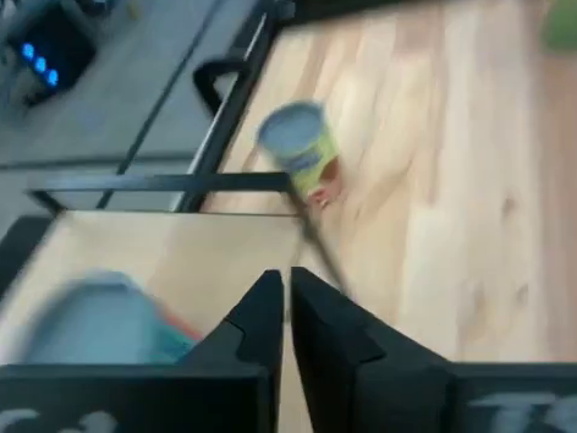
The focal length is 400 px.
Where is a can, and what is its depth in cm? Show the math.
Pixel: (295, 133)
Opposite edges: (276, 110), (341, 187)
Size in pixels = √((341 − 276)² + (187 − 110)²) = 101 px
True size ≈ 9.5 cm
Distance = focal length × true size ÷ size in pixels = 400 × 9.5 ÷ 101 = 37.6 cm
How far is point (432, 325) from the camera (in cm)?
28.5
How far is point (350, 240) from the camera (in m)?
0.354
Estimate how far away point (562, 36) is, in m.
0.371
